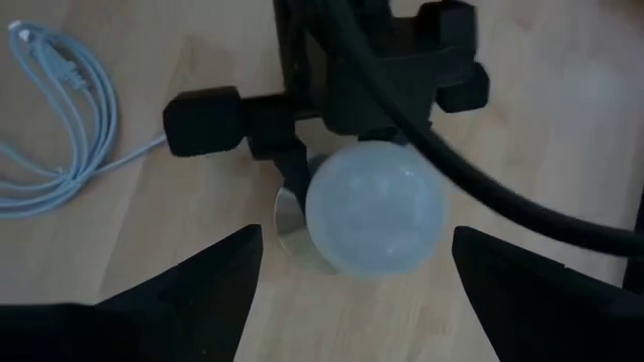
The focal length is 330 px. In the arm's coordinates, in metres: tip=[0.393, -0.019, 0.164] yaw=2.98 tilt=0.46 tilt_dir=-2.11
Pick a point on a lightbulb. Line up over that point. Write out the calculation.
Lightbulb: pixel (373, 219)
Spot straight below the gripper: (337, 231)
Offset right in the picture ≈ 0.015 m
Offset up in the picture ≈ 0.005 m
Picture right, in the arm's axes = (cos(yaw), sin(yaw)) = (cos(2.98), sin(2.98)) = (-0.987, 0.161)
Picture up, in the arm's axes = (-sin(yaw), cos(yaw)) = (-0.161, -0.987)
Move = offset right × picture right + offset up × picture up = 0.015 × (-0.987, 0.161) + 0.005 × (-0.161, -0.987) = (-0.016, -0.003) m
Target = tip + move = (0.393, -0.019) + (-0.016, -0.003) = (0.377, -0.022) m
Distance to move = √((-0.016)² + (-0.003)²) = 0.016 m
Lined up to begin with (within 0.02 m)? 0.016 < 0.02, so yes
